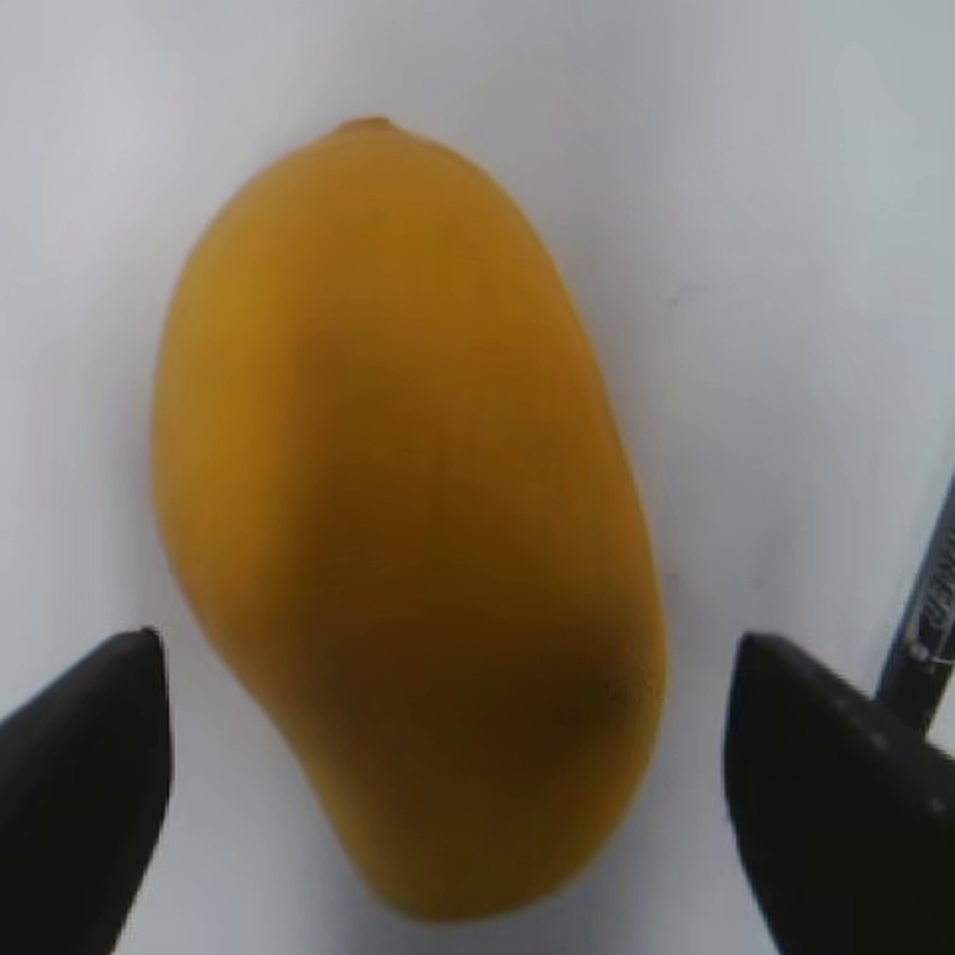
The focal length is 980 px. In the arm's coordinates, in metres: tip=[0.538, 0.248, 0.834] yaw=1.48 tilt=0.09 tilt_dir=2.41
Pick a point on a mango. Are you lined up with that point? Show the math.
Mango: at (402, 478)
Where the gripper would land: (444, 707)
Offset right in the image ≈ -0.005 m
Offset up in the image ≈ 0.031 m
Image right, in the arm's axes = (cos(yaw), sin(yaw)) = (cos(1.48), sin(1.48)) = (0.091, 0.996)
Image up, in the arm's axes = (-sin(yaw), cos(yaw)) = (-0.996, 0.091)
Move = offset right · image right + offset up · image up = -0.005 · (0.091, 0.996) + 0.031 · (-0.996, 0.091) = (-0.031, -0.002) m
Target = tip + move = (0.538, 0.248) + (-0.031, -0.002) = (0.507, 0.246) m
Length of the move = √((-0.031)² + (-0.002)²) = 0.031 m
Lined up (within 0.02 m)? 0.031 ≥ 0.02, so no
